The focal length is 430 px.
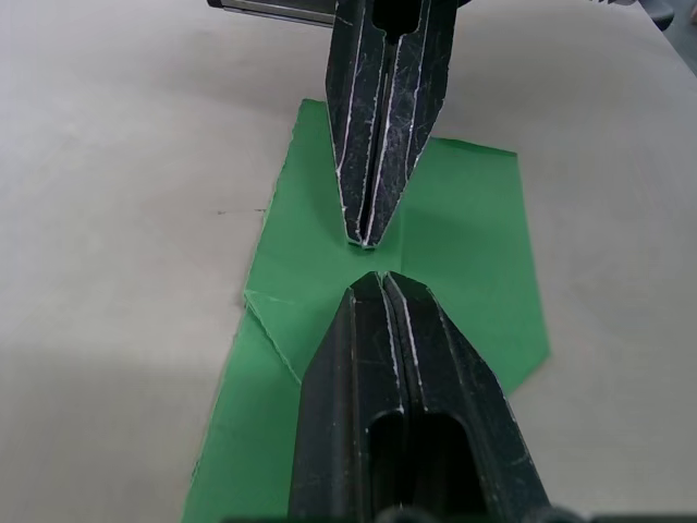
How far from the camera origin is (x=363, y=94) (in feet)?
0.331

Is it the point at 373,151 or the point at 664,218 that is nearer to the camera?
the point at 373,151

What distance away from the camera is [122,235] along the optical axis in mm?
112

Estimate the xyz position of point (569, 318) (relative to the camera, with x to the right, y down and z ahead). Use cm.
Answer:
(5.7, 1.5, 11.0)

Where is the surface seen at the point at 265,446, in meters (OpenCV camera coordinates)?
(-0.016, 0.037, 0.084)

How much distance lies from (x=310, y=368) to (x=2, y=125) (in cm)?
13.2

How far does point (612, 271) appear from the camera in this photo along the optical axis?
12.2cm

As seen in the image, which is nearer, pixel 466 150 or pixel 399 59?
pixel 399 59

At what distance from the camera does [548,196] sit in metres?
0.136

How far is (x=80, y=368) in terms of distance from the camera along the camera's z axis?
0.091 meters

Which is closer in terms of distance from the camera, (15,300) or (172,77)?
(15,300)

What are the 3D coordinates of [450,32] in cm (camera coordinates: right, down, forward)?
(2.4, -5.4, 10.1)

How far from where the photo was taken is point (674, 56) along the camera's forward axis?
0.686 ft

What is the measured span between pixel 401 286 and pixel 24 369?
0.082 m

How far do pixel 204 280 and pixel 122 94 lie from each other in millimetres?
85

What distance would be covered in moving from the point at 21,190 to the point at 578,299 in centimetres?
15.6

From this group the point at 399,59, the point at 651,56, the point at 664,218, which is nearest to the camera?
the point at 399,59

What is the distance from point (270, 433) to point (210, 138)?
0.093 m

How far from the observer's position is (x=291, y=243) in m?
0.111

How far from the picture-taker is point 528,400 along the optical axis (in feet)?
0.316

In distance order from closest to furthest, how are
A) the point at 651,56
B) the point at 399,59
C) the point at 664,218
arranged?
the point at 399,59 → the point at 664,218 → the point at 651,56

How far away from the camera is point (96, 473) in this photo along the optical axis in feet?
0.262

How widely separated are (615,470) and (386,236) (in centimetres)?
7.4
